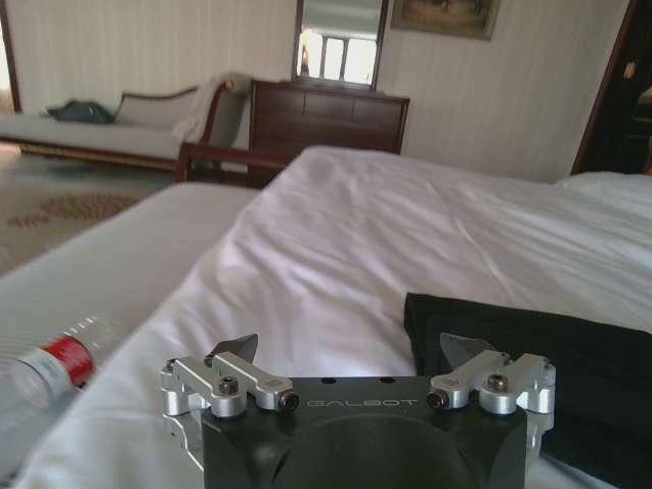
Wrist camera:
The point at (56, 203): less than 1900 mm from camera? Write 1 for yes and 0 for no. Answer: 0
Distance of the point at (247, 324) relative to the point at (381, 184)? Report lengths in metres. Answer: about 0.754 m
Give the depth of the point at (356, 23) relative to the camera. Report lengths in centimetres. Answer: about 315.5 cm
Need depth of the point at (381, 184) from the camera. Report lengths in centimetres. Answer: about 105.8 cm
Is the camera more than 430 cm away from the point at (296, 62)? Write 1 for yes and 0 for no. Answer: 0
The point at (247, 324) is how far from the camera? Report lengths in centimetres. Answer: about 37.3 cm
